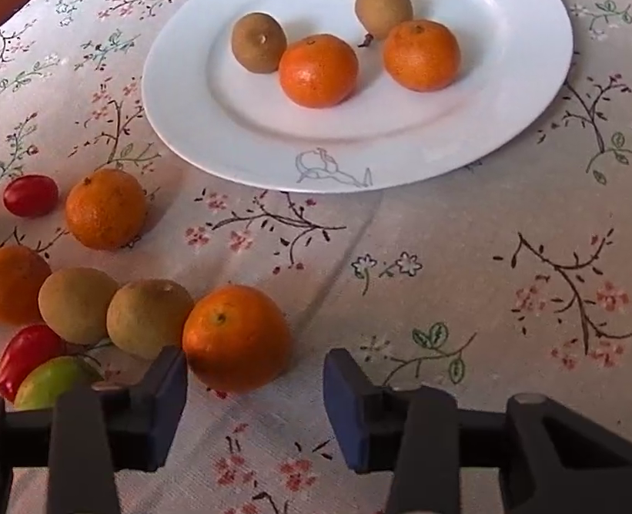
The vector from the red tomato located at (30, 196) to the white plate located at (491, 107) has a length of 20.0 centimetres.
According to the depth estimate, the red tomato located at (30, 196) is 23.3 centimetres from the camera.
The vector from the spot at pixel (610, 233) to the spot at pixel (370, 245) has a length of 8.8 centimetres.
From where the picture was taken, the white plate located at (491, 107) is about 21.1 centimetres away.
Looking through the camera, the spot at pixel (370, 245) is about 20.1 centimetres away.
